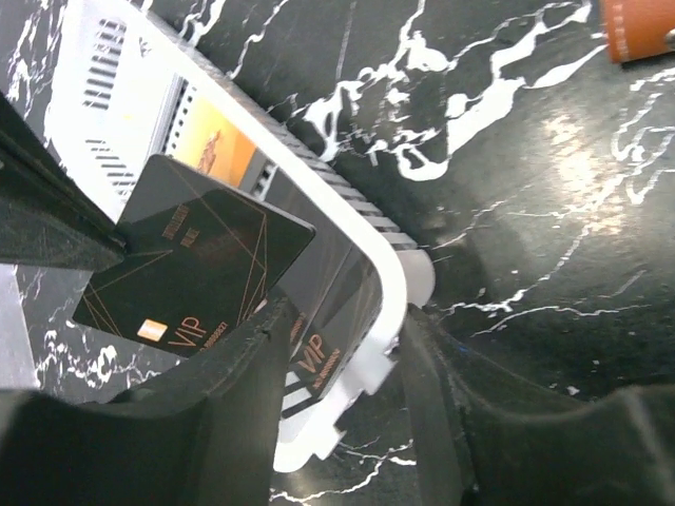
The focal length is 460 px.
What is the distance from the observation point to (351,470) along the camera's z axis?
20.2 centimetres

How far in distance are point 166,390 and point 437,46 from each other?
0.144 meters

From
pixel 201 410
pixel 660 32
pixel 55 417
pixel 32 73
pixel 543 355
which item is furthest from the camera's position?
pixel 32 73

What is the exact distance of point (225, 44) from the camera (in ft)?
0.783

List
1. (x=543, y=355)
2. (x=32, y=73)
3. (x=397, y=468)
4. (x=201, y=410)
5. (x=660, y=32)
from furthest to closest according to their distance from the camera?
(x=32, y=73) > (x=397, y=468) > (x=543, y=355) > (x=660, y=32) > (x=201, y=410)

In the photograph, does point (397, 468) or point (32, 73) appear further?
point (32, 73)

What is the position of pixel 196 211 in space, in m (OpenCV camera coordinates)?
(-0.045, -0.013, 0.147)

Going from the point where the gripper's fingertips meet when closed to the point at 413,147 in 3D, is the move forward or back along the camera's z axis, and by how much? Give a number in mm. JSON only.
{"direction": "forward", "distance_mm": 21}

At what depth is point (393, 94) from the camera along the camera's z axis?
0.571 feet

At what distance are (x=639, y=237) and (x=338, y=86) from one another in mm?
126

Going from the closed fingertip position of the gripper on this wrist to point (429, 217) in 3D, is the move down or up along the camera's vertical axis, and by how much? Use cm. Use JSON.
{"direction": "up", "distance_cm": 3.2}

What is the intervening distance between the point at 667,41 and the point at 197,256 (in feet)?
0.476

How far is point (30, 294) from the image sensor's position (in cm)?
47.7

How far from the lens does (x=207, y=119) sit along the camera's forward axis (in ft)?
0.745

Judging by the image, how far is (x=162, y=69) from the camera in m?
0.257

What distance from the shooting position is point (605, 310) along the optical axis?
0.131 m

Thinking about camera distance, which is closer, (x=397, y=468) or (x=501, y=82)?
(x=501, y=82)

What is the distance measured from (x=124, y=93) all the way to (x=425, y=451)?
0.880 feet

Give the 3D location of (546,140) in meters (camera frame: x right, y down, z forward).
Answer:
(0.065, -0.035, 0.139)

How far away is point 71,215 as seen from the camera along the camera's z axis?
0.443 ft

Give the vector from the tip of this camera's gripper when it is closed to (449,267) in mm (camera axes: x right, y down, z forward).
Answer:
(39, -14, 14)

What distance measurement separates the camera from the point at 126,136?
0.936ft

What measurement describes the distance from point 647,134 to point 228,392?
12.6 cm

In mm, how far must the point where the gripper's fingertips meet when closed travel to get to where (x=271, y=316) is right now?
29

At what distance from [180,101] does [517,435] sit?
9.64 inches

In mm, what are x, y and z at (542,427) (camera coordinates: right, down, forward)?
(20, 17, 44)
